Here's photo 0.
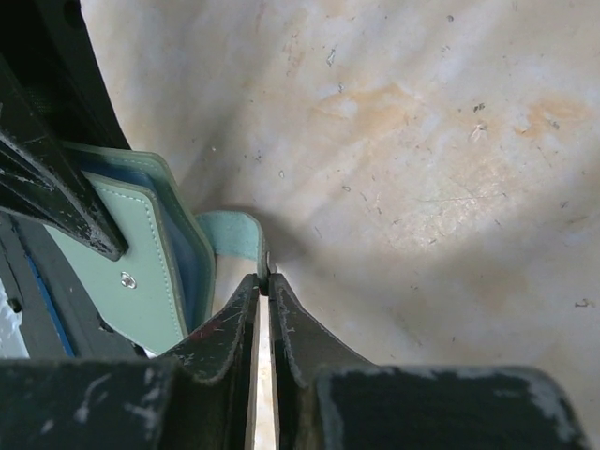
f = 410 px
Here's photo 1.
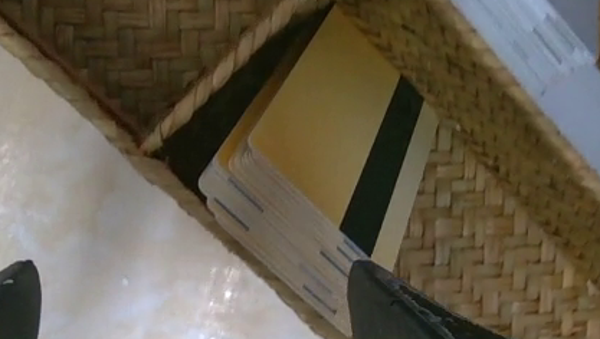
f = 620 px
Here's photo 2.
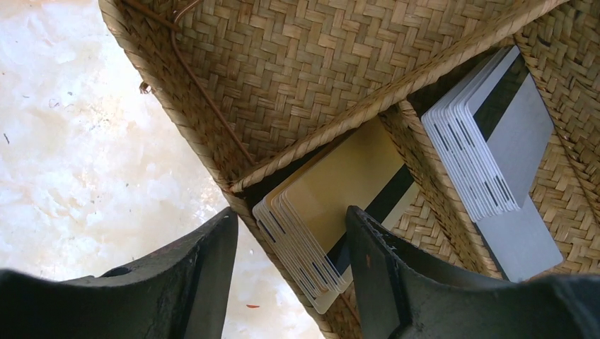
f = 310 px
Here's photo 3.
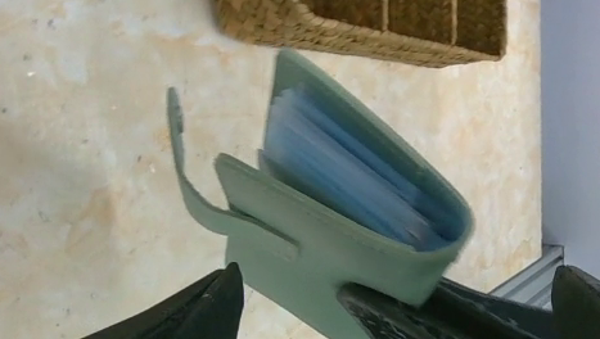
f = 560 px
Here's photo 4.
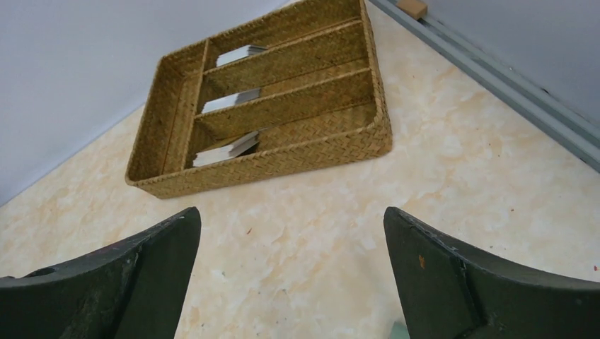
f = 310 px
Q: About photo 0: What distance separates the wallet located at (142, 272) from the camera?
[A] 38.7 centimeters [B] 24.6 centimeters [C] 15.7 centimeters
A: [C] 15.7 centimeters
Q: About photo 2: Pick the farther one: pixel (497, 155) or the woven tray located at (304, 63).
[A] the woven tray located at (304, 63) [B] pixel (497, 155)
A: [A] the woven tray located at (304, 63)
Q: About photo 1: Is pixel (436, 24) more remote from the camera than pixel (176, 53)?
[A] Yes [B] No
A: [B] No
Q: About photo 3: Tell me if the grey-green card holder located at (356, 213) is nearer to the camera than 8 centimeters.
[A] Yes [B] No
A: [B] No
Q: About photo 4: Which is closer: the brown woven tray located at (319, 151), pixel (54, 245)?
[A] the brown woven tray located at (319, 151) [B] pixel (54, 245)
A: [A] the brown woven tray located at (319, 151)
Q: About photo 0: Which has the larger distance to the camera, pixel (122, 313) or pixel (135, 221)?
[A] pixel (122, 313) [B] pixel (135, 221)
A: [A] pixel (122, 313)
